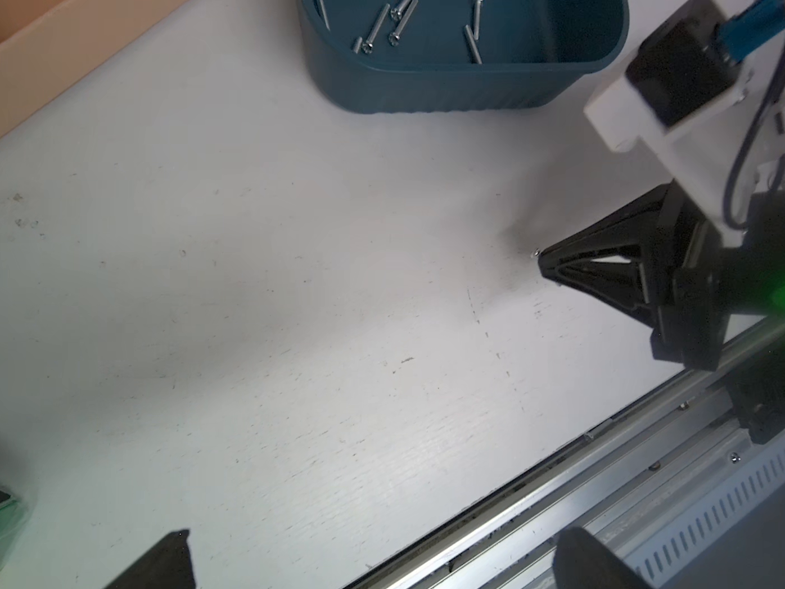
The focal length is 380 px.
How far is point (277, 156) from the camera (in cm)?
27.2
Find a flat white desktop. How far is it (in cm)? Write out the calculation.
Location: (254, 291)
Opposite edges: (119, 54), (371, 566)
Span in pixels = sqrt((371 - 119)^2 + (566 - 54)^2) = 571 px
True span: about 36.9 cm
Depth = focal length * true span / span in pixels = 380 * 36.9 / 571 = 24.6 cm
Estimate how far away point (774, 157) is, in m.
0.163
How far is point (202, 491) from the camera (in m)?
0.247
